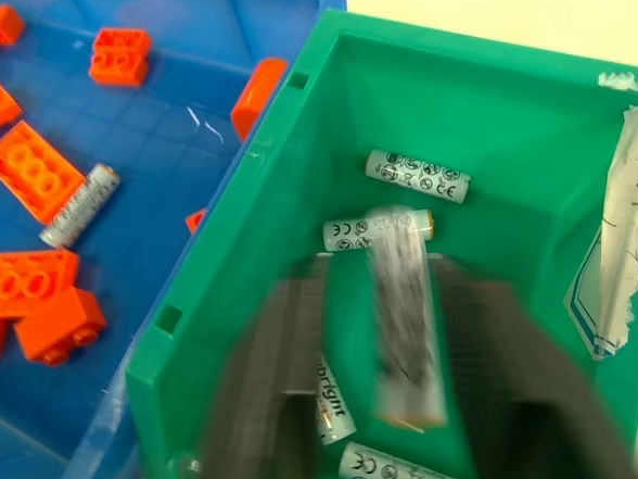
Input: From where this photo was taken, how far away is the spot at pixel [514, 211]? Tell me briefly.
Output: Somewhere near 0.197 meters.
Input: what is distance between the spot at pixel [59, 150] and the blurred battery at [403, 313]
Tell me briefly.
Output: Somewhere around 0.235 meters.
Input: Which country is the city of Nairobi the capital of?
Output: Nairobi is the capital of Kenya.
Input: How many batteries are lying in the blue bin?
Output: Just one.
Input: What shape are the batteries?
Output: Cylindrical.
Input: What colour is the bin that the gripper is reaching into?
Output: The bin is green.
Input: checking depth order, the blurred battery at [403, 313] or the spot at pixel [543, 234] nearer the camera? Answer in a sentence.
Output: The blurred battery at [403, 313] is closest.
